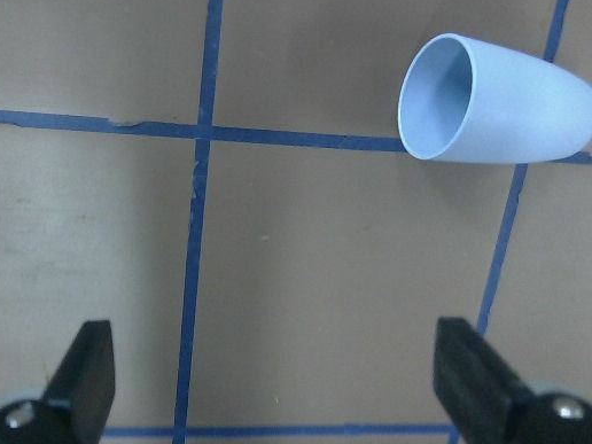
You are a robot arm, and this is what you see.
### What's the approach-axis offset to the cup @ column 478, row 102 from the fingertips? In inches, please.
About 6.5 in, forward only.

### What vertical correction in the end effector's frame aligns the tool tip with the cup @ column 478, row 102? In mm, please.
Go 64 mm up.

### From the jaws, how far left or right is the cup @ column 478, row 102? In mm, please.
Something like 124 mm to the right.

